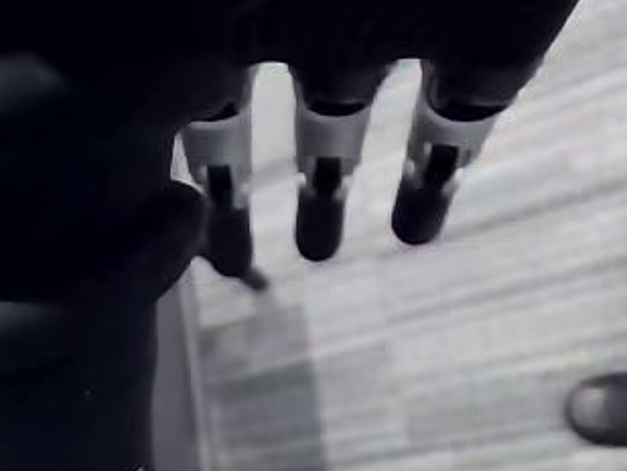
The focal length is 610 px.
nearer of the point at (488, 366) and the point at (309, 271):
The point at (488, 366)
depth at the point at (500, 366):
561 mm
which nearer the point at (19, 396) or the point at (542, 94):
The point at (19, 396)
